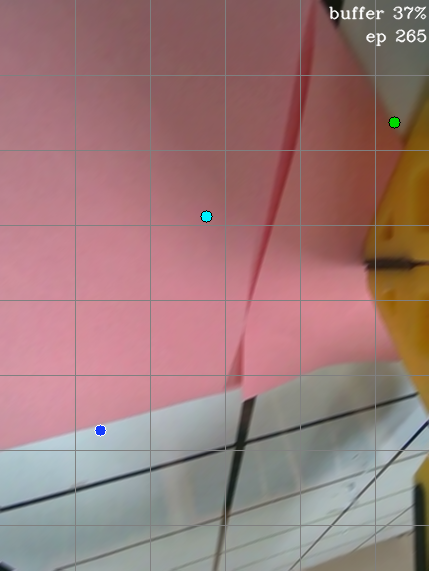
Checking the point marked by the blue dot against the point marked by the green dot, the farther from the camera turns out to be the point marked by the blue dot.
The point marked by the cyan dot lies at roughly seven centimetres from the camera.
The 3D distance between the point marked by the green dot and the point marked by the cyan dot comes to three centimetres.
